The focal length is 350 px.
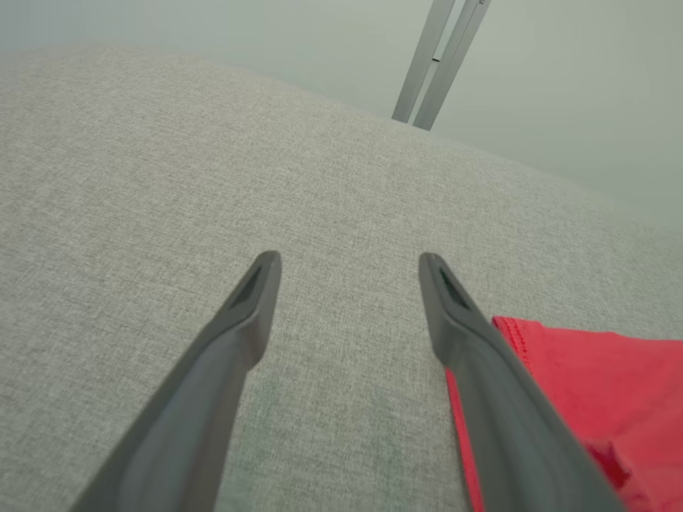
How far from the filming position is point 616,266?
0.260 m

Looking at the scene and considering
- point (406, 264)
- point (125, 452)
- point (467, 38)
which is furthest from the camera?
point (467, 38)

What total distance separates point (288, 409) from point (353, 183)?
0.530ft

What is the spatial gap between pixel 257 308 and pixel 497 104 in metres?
0.664

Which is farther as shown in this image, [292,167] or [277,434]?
[292,167]

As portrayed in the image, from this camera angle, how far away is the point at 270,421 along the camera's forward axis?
137 millimetres

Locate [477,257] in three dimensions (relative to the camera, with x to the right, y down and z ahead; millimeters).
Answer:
(90, 1, 227)

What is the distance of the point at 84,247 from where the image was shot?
16.6cm

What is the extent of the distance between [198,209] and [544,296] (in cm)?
21.8

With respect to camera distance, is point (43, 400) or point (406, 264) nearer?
point (43, 400)

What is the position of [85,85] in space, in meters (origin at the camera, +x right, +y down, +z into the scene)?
(-0.207, -0.138, 0.266)

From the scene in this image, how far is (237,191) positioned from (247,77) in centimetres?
19.4

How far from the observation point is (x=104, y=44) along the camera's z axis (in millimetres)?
337

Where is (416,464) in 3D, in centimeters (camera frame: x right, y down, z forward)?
(3.0, 8.3, 14.0)

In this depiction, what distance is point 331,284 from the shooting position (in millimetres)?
185

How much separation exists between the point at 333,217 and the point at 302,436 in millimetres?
127

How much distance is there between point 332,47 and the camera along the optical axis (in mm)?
574

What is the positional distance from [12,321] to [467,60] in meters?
0.655

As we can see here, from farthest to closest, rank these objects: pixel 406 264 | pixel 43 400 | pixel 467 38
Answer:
pixel 467 38 → pixel 406 264 → pixel 43 400

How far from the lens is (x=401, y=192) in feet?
0.840

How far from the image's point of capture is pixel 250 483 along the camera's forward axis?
0.406 ft

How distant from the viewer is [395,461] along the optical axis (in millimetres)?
139

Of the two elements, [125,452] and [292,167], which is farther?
[292,167]
